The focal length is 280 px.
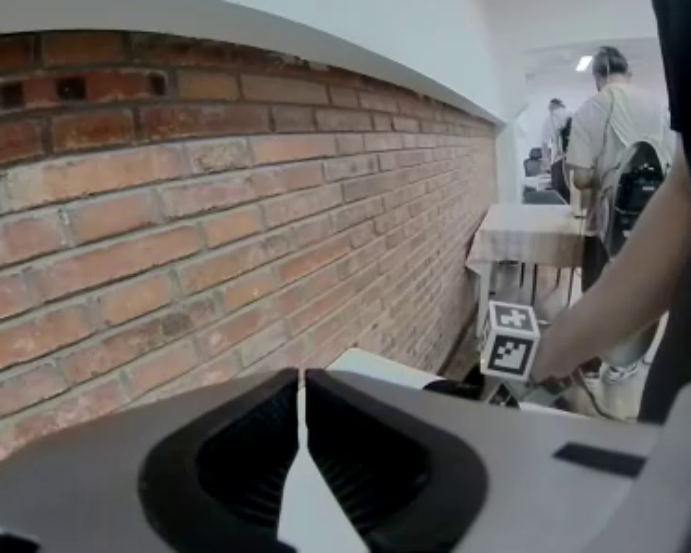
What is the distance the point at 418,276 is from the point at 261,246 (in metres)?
0.755

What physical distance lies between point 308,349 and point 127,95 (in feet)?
1.924

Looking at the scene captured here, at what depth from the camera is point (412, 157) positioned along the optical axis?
3.109 feet

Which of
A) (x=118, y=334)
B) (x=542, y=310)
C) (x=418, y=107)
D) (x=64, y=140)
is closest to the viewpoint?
(x=64, y=140)

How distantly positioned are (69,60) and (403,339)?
3.806ft

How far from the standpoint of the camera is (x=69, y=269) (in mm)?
243

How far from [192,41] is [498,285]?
2780mm

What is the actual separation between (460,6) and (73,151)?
5.734 ft

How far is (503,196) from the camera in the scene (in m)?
2.690

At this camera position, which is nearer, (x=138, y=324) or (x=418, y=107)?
(x=138, y=324)

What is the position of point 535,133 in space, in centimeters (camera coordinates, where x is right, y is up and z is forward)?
(314.5, 215.5, 386.9)

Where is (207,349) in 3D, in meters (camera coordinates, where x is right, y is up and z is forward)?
(-0.220, -0.125, 0.423)

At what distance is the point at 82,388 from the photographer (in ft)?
0.884

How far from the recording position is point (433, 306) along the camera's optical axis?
130.2cm

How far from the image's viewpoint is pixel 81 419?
268 millimetres

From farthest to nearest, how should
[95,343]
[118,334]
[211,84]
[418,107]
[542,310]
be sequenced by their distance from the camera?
[542,310] > [418,107] > [211,84] > [118,334] > [95,343]

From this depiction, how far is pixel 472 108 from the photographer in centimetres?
130.5

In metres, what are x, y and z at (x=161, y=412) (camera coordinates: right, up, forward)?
(-0.053, -0.043, 0.071)

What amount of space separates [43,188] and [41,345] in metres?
0.195

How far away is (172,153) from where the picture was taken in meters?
0.322

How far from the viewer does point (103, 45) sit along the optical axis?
0.201 metres

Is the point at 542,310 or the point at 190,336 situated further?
the point at 542,310

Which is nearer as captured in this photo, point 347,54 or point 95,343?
point 95,343
